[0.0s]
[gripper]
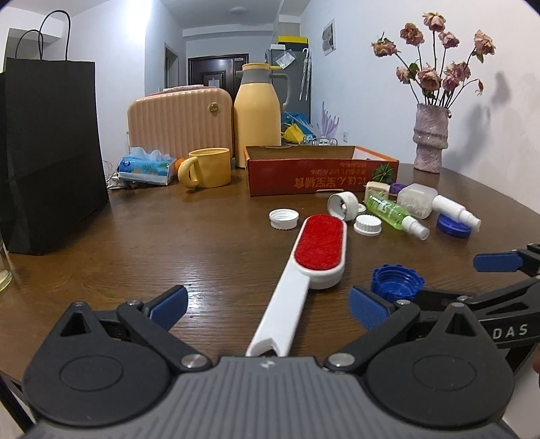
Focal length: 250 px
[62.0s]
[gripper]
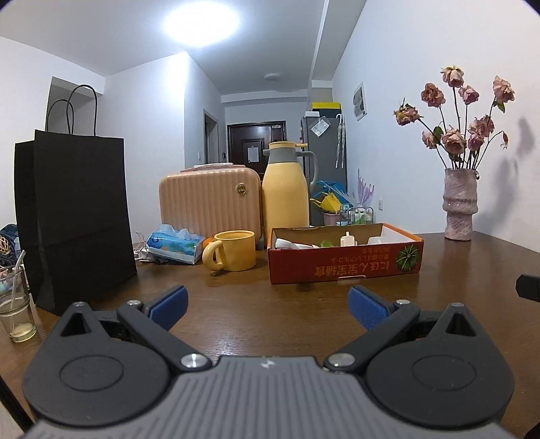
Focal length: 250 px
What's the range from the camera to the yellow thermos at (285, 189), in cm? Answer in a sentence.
From the viewpoint of this photo, the yellow thermos at (285, 189) is 70.2 cm away.
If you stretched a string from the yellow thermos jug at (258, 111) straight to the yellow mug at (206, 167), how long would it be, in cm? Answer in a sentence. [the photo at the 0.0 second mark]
A straight line from the yellow thermos jug at (258, 111) to the yellow mug at (206, 167) would be 24.9 cm long.
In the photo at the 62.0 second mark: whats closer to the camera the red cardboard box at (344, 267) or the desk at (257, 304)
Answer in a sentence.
Of the red cardboard box at (344, 267) and the desk at (257, 304), the shallower in depth is the desk.
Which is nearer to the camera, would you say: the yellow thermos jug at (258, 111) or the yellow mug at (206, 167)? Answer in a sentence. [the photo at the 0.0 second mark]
Looking at the yellow thermos jug at (258, 111) and the yellow mug at (206, 167), what sits nearer the lens is the yellow mug.
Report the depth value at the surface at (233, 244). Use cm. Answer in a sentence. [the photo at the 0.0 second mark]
The surface at (233, 244) has a depth from the camera of 32.1 cm.
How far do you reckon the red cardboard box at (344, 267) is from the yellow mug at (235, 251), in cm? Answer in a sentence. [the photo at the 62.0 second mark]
The Euclidean distance from the red cardboard box at (344, 267) to the yellow mug at (235, 251) measures 23.9 cm.
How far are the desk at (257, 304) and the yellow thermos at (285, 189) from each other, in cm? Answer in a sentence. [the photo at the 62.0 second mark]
Taking depth into account, the desk at (257, 304) and the yellow thermos at (285, 189) are 38.3 cm apart.
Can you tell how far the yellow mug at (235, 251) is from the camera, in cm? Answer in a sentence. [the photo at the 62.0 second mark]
The scene depth at the yellow mug at (235, 251) is 55.5 cm.
